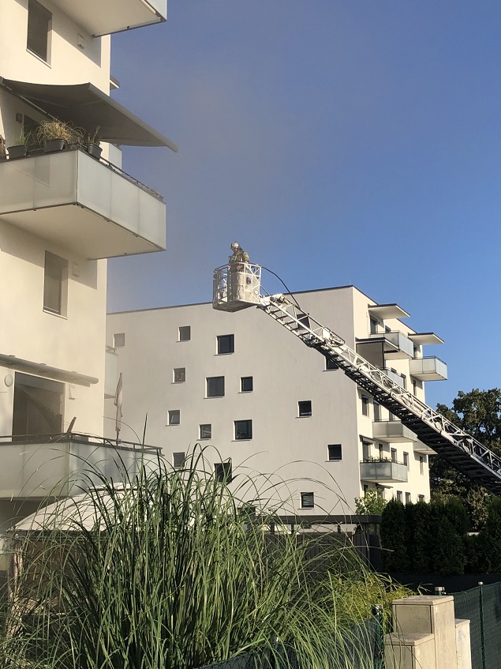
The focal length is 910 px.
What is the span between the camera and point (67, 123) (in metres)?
19.5

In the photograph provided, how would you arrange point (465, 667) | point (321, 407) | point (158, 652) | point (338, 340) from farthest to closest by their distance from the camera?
1. point (321, 407)
2. point (338, 340)
3. point (465, 667)
4. point (158, 652)

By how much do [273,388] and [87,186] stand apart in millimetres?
33404

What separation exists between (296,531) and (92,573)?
146 cm

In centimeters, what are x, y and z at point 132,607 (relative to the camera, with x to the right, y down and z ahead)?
(-56, 130, 433)

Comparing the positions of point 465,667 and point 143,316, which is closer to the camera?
point 465,667

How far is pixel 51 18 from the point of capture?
64.5 feet

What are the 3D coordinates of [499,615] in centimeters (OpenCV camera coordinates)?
(292, 330, 1070)

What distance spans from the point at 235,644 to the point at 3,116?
50.1 ft

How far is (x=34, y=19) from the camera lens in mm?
19100

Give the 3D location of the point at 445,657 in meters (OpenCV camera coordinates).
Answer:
(1.56, 2.59, 7.30)

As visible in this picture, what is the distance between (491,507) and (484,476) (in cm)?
1238

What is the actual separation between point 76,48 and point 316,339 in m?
12.7

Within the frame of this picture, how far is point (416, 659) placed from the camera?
6.42 meters

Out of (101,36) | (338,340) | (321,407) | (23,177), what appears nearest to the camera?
(23,177)

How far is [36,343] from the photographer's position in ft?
60.0

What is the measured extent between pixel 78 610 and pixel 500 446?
60.3 metres

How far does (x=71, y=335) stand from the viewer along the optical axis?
770 inches

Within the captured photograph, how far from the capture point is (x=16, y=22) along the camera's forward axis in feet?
60.1

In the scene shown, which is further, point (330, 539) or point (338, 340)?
point (338, 340)

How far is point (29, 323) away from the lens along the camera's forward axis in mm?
18143

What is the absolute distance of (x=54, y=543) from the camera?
4.87 meters

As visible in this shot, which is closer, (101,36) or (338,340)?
(101,36)
